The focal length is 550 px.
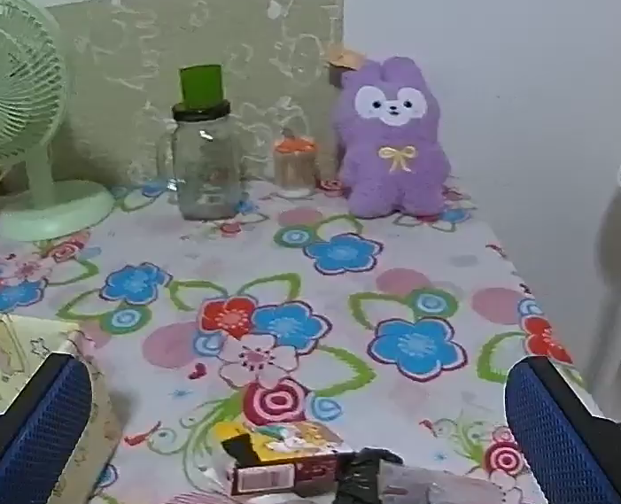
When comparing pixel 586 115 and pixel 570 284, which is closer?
pixel 586 115

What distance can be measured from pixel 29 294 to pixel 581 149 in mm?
809

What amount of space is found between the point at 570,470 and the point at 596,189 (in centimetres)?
86.7

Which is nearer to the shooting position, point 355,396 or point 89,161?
point 355,396

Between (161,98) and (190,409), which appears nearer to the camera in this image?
(190,409)

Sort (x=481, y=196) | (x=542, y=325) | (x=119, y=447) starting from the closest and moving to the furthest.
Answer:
(x=119, y=447) → (x=542, y=325) → (x=481, y=196)

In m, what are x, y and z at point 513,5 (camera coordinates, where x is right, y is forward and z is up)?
(0.297, 0.693, 0.350)

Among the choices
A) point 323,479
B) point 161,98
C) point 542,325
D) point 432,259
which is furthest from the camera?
point 161,98

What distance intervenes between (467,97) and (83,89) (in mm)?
573

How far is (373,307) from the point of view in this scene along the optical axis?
498 millimetres

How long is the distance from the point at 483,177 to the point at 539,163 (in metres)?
0.097

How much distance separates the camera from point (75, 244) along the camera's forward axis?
632 millimetres

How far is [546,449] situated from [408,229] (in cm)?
55.1

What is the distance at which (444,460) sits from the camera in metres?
0.333

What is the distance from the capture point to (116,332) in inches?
18.53

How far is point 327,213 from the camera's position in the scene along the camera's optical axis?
2.252ft

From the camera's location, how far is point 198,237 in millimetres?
641

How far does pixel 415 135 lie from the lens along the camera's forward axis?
660mm

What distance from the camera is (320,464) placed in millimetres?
291

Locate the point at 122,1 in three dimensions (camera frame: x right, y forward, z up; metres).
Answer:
(-0.268, 0.686, 0.354)

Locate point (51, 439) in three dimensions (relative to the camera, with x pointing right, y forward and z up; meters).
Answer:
(-0.049, 0.091, -0.037)

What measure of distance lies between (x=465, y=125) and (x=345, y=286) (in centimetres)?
38.1

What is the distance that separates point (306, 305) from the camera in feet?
1.655
